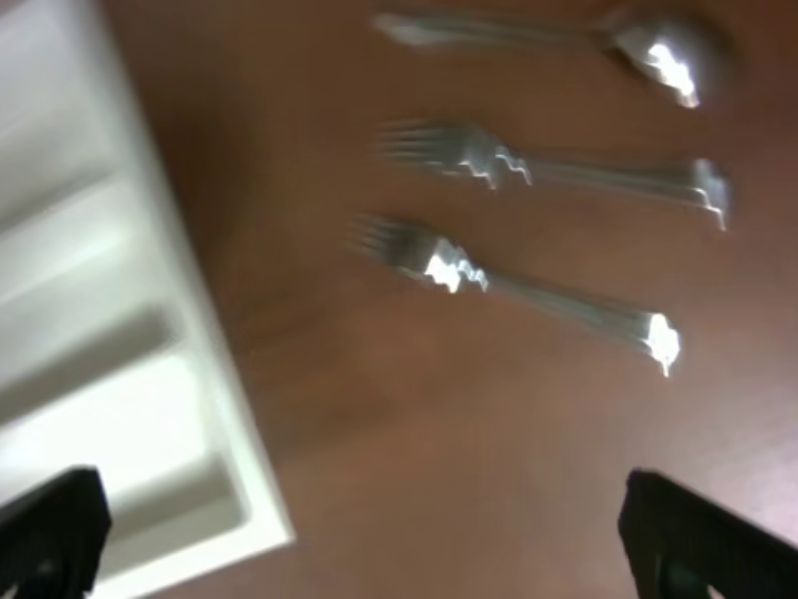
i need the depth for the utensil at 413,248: 12.3 inches
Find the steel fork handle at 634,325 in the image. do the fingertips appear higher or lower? lower
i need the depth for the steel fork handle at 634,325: 11.4 inches
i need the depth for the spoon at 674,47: 11.3 inches
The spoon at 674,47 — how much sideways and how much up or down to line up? 6.6 inches to the right, then 2.9 inches up
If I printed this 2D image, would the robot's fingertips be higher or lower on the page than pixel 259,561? higher
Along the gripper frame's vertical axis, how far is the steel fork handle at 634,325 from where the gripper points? 2.5 inches down
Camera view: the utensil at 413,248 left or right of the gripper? right
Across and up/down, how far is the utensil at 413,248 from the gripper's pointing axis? 1.2 inches to the right, then 1.3 inches down
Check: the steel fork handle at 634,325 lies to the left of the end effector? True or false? false
